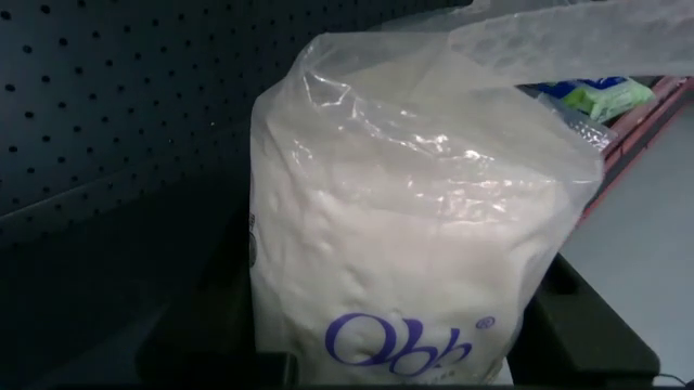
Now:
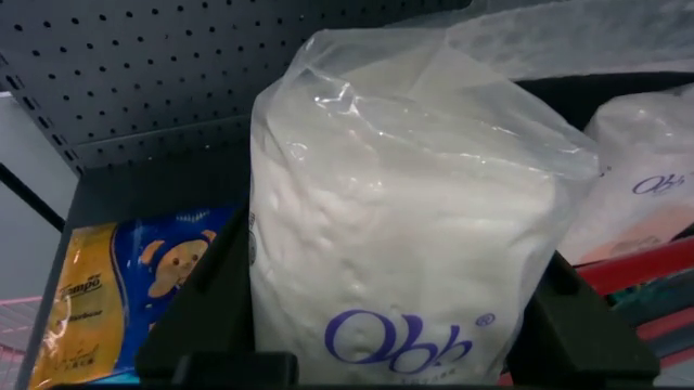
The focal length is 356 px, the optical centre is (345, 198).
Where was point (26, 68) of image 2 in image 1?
out of view
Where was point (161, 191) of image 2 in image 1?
out of view
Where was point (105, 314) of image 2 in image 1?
out of view
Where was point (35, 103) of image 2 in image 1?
out of view
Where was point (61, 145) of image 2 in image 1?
out of view
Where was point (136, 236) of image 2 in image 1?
out of view
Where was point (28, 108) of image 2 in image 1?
out of view
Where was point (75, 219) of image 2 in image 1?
out of view
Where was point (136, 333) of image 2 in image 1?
out of view
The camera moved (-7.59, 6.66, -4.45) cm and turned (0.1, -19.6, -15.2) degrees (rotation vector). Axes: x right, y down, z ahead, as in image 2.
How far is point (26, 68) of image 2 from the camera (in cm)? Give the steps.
Same point in image 1: out of view, so can't triangulate
Estimated depth ≈ 36.6 cm
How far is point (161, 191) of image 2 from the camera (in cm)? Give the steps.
Same point in image 1: out of view, so can't triangulate
Estimated depth ≈ 43.7 cm
